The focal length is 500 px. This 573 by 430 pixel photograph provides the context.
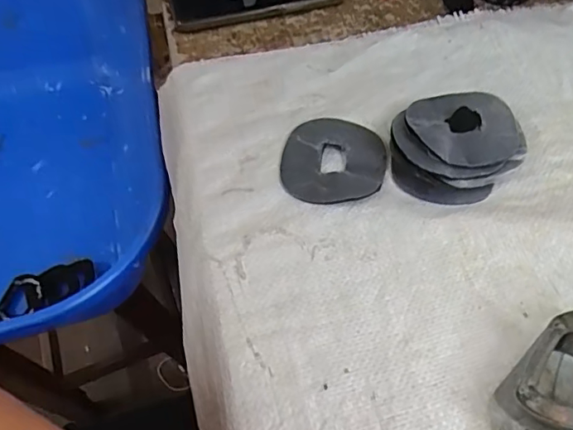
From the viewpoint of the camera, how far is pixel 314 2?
0.50 m

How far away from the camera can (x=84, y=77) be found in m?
0.83

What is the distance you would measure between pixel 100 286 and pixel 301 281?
21.3cm

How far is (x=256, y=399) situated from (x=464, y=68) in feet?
1.06

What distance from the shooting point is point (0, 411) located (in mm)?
272

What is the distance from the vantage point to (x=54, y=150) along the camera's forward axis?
790 millimetres

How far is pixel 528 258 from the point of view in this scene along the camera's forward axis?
1.029 feet

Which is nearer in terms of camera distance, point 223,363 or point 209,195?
point 223,363

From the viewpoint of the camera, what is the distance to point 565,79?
0.41 meters

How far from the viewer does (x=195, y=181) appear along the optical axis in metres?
0.39

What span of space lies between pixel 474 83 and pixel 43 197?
0.58 metres

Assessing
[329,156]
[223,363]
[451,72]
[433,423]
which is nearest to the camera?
[433,423]

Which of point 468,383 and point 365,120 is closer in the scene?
point 468,383

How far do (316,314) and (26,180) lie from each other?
585 millimetres

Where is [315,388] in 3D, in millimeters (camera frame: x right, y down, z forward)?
(17, 99, 284)

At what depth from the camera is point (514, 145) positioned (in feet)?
1.16

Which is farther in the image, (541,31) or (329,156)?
(541,31)

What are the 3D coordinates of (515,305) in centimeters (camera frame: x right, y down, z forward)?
(14.4, 5.7, 30.0)

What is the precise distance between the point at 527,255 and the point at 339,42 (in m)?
0.27

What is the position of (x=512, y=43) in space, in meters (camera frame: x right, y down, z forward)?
(0.204, -0.155, 0.438)

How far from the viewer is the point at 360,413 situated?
0.903 feet

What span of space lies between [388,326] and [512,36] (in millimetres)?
306

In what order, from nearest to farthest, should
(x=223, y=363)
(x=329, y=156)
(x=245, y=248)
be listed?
(x=223, y=363) < (x=245, y=248) < (x=329, y=156)
